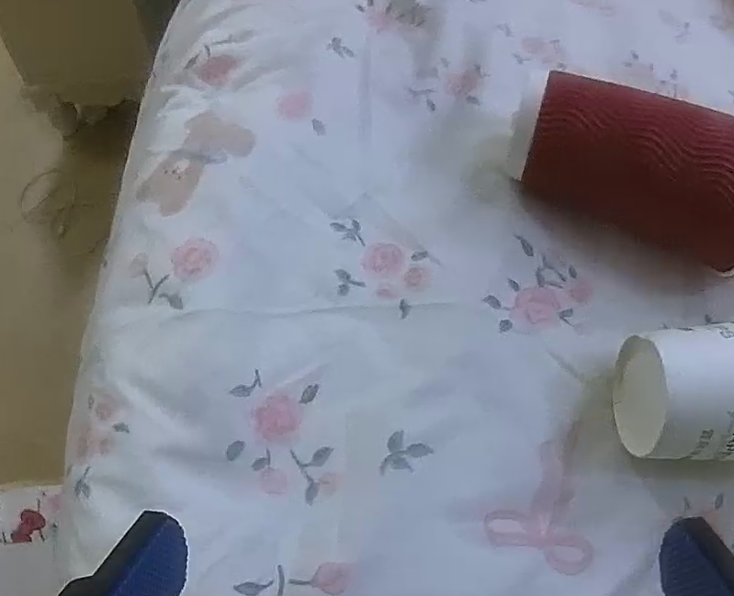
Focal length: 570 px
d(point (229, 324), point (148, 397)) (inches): 1.8
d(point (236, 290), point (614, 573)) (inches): 7.9
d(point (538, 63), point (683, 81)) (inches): 4.9
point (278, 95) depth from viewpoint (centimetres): 29.2
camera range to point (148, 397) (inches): 8.3
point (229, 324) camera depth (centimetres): 23.1
